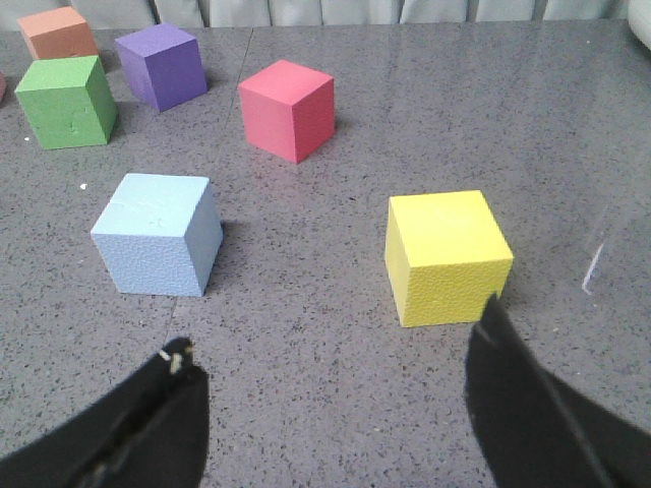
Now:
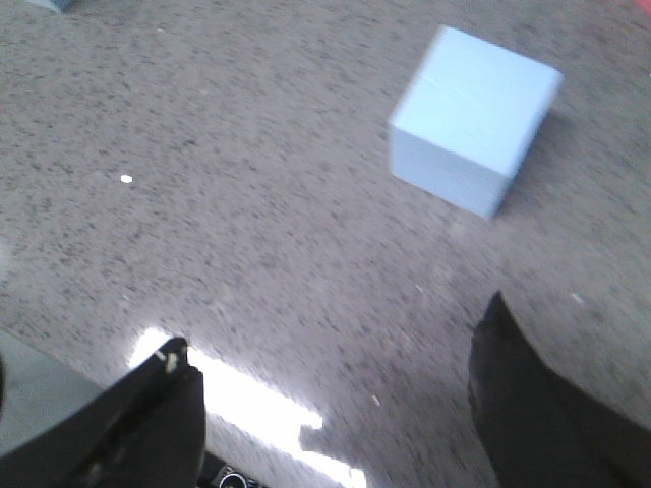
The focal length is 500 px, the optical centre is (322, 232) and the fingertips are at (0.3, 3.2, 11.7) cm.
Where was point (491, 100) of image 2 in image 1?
[165, 202]
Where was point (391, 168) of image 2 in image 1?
[117, 289]
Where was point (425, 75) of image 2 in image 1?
[113, 201]
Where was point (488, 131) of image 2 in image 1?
[166, 218]
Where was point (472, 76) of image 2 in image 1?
[149, 194]
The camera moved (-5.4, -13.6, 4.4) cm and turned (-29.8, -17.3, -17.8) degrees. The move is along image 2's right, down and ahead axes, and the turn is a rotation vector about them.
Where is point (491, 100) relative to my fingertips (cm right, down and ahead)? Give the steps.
Same point in image 1: (165, 202)
Lens distortion: small
Corrected for the turn = (165, 202) rotated by (29.8, 17.3, 17.8) degrees = (371, -118)
Disparity in y = -118 - 100 = -218 px
Pixels from centre = -118 - 232 = -350 px
Depth = (focal length · move down - pixels from centre · move ahead) / disparity = (500 · (-13.6) - (-350) · 4.4) / (-218) = (-6800 - (-1540)) / (-218) = -5260 / (-218) = 24.1 cm
Right of the camera = (x - centre x) · depth / focal length = (491 - 322) · 24.1 / 500 = 8.1 cm
Down from the camera = (y - centre y) · depth / focal length = (100 - 232) · 24.1 / 500 = -6.4 cm
Offset = (right, down, depth) - fingertips = (8.1, -6.4, 24.1) - (0.3, 3.2, 11.7) = (7.8, -9.6, 12.4) cm
Between the fingers? no
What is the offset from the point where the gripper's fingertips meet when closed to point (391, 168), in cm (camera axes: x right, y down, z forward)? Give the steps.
Same point in image 1: (117, 289)
Lens distortion: small
Corrected for the turn = (117, 289) rotated by (29.8, 17.3, 17.8) degrees = (301, -22)
Disparity in y = -22 - 168 = -190 px
Pixels from centre = -22 - 232 = -254 px
Depth = (focal length · move down - pixels from centre · move ahead) / disparity = (500 · (-13.6) - (-254) · 4.4) / (-190) = (-6800 - (-1117.6)) / (-190) = -5682.4 / (-190) = 29.9 cm
Right of the camera = (x - centre x) · depth / focal length = (391 - 322) · 29.9 / 500 = 4.1 cm
Down from the camera = (y - centre y) · depth / focal length = (168 - 232) · 29.9 / 500 = -3.8 cm
Offset = (right, down, depth) - fingertips = (4.1, -3.8, 29.9) - (0.3, 3.2, 11.7) = (3.8, -7.0, 18.2) cm
Between the fingers? no
